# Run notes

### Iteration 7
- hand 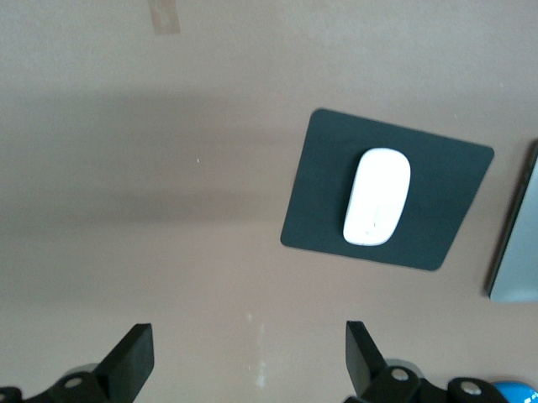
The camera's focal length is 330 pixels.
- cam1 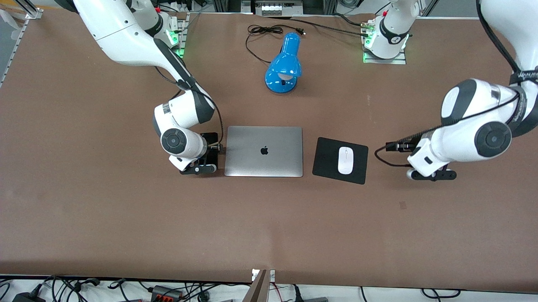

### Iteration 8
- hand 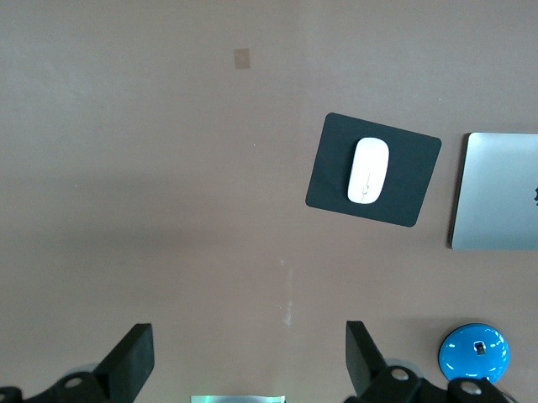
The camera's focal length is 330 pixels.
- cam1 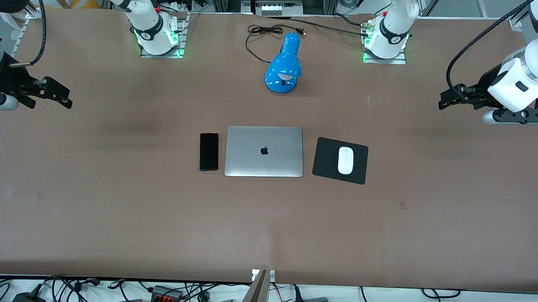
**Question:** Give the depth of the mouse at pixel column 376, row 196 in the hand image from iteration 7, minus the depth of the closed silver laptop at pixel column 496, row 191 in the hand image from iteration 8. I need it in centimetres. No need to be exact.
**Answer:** -23

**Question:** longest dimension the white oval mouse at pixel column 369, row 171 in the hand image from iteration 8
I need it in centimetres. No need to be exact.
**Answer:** 11

